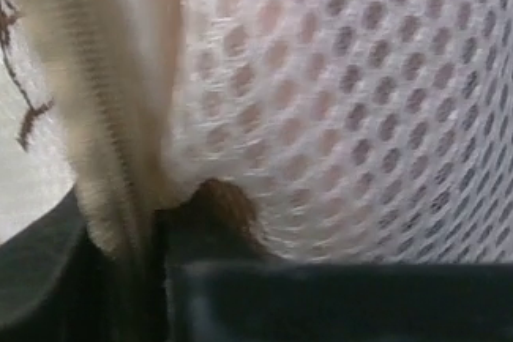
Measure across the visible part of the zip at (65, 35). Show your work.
Real size ≈ 1.2 cm
Edges: (34, 45), (122, 19)
Size in the image = √((122 - 34)² + (45 - 19)²) = 92 px
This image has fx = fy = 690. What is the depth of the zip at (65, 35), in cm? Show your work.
Distance from the camera = focal length × real size / size in the image = 690 × 1.2 / 92 = 9.0 cm
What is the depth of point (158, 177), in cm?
9.5
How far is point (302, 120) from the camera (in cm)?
9.0
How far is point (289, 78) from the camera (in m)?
0.09
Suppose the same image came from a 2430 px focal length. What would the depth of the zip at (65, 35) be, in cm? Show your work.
Distance from the camera = focal length × real size / size in the image = 2430 × 1.2 / 92 = 31.7 cm
